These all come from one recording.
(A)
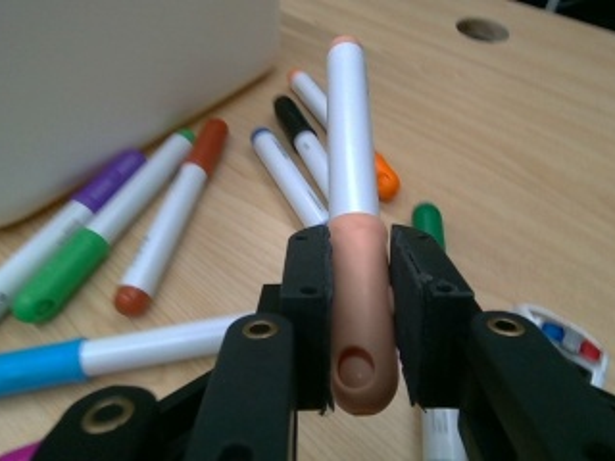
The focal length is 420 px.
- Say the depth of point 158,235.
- 205 mm.
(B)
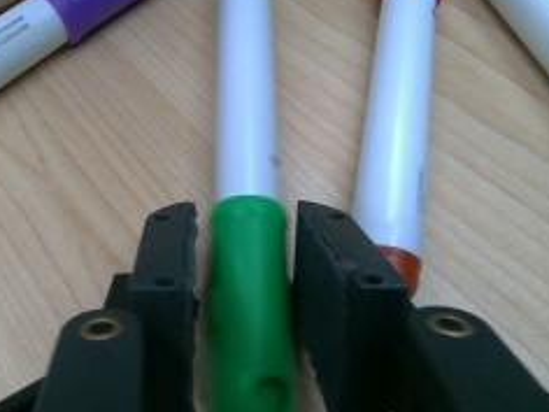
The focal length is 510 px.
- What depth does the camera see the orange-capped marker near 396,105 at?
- 127 mm.
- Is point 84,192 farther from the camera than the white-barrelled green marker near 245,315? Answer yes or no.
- Yes.
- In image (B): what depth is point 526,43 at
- 152 mm.
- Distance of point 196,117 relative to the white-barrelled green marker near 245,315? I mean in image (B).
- 69 mm.
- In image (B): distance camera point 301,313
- 88 mm.
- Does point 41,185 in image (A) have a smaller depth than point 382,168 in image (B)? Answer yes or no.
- No.
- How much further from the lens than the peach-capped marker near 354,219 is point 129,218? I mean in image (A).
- 118 mm.
